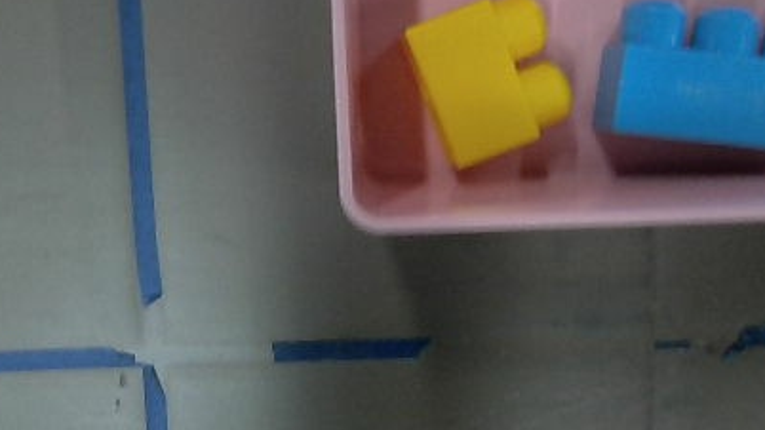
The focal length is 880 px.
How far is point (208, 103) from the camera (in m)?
0.399
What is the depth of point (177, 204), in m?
0.405
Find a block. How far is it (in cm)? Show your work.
Location: (733, 90)
Endpoints: (714, 143), (729, 9)
Apparent span = √((729 - 714)² + (143 - 9)²) = 135 px
True span ≈ 5.8 cm
Depth = focal length × true span / apparent span = 880 × 5.8 / 135 = 37.8 cm
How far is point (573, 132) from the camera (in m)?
0.405
